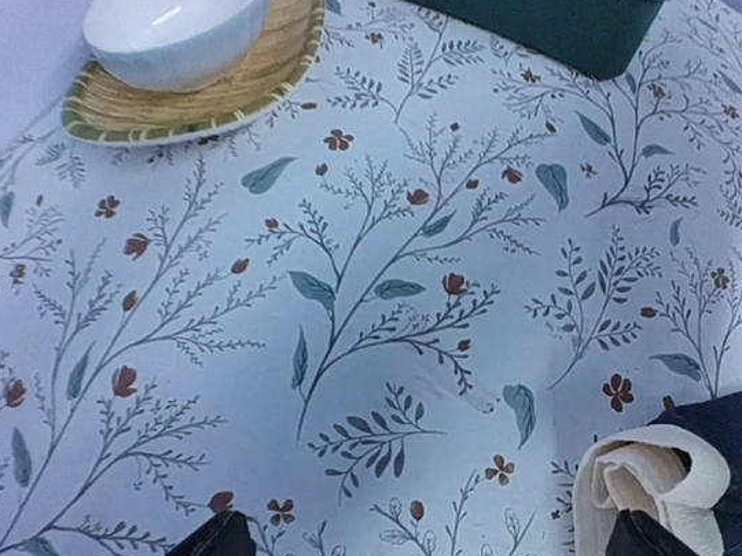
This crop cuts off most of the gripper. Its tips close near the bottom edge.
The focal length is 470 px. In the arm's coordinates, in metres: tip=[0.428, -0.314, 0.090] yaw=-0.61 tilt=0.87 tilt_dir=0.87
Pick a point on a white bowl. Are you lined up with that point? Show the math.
White bowl: at (188, 15)
Spot straight below the gripper: (410, 523)
Offset right in the image ≈ -0.153 m
Offset up in the image ≈ 0.280 m
Image right, in the arm's axes = (cos(yaw), sin(yaw)) = (cos(-0.61), sin(-0.61)) = (0.820, -0.573)
Image up, in the arm's axes = (-sin(yaw), cos(yaw)) = (0.573, 0.820)
Move = offset right × image right + offset up × image up = -0.153 × (0.820, -0.573) + 0.280 × (0.573, 0.820) = (0.035, 0.317) m
New position = tip + move = (0.428, -0.314) + (0.035, 0.317) = (0.463, 0.003) m
Distance to move = √(0.035² + 0.317²) = 0.319 m
Lined up (within 0.02 m)? 0.319 ≥ 0.02, so no
